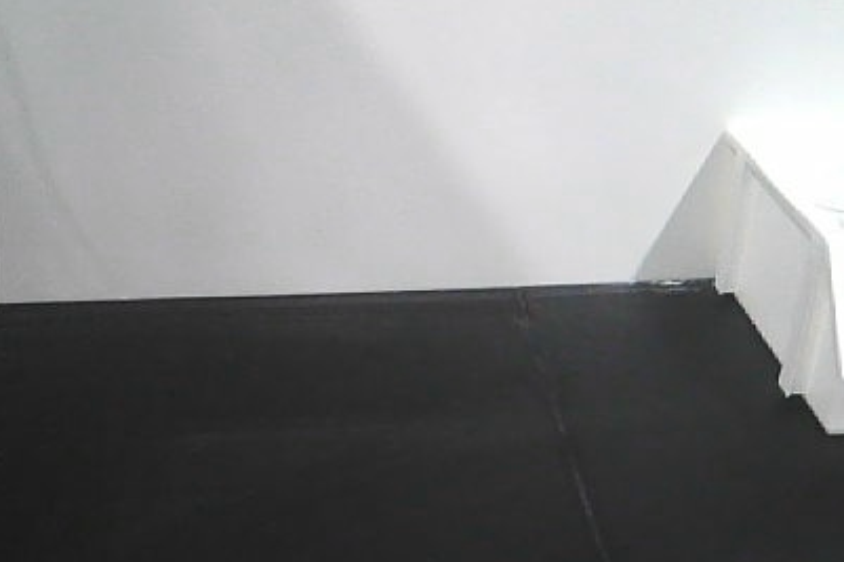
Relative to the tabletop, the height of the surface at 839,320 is 80 mm.
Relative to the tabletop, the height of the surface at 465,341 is 0 mm.
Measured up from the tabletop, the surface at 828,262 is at 102 mm.
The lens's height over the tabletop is 351 mm.
